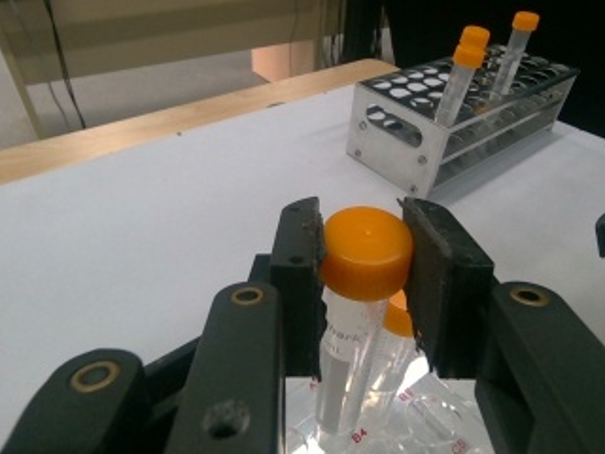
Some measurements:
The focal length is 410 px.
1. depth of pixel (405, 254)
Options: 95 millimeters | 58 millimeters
95 millimeters
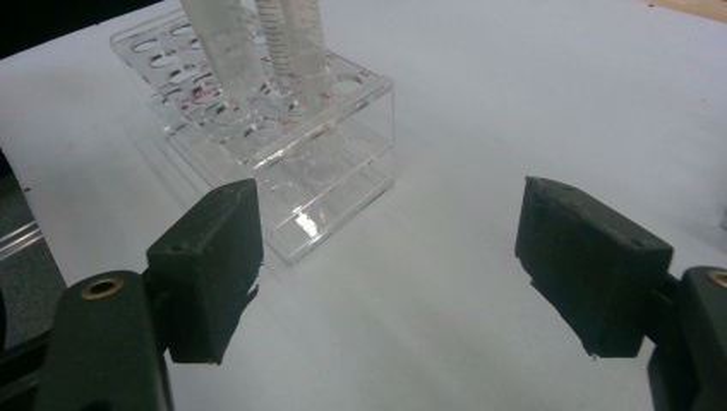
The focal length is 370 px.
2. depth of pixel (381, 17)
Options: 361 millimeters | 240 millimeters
361 millimeters
